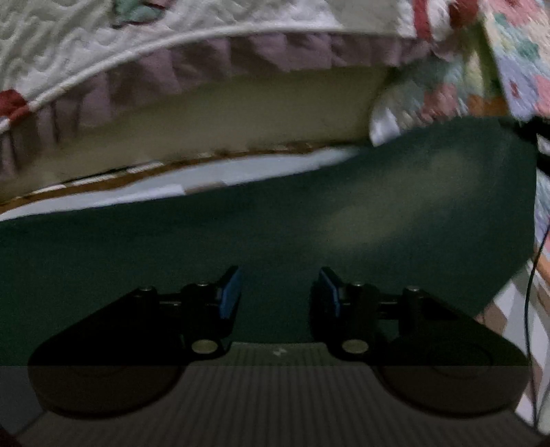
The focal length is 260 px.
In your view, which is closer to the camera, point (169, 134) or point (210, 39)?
point (210, 39)

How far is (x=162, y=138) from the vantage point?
0.19 metres

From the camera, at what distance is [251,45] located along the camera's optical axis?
16.0cm

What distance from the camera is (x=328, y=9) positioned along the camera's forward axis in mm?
150

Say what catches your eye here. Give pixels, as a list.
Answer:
- thin black cable [526,309]
- dark green cloth [309,234]

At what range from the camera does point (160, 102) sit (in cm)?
17.0

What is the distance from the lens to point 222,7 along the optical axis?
0.13 meters

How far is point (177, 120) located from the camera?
7.42 inches

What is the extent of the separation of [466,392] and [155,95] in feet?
0.75

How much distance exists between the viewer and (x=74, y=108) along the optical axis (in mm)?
129

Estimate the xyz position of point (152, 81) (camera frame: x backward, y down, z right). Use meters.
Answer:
(-0.151, -0.101, -0.092)

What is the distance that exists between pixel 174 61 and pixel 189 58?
0.01 m

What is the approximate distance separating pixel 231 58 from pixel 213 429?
20.8cm

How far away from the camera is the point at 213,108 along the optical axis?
0.647 feet

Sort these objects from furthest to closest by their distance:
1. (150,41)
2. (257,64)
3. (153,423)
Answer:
(257,64)
(150,41)
(153,423)

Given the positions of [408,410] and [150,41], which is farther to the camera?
[150,41]

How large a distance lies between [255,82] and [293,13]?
0.07 m

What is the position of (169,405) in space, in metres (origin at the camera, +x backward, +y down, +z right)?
(-0.040, 0.039, -0.023)
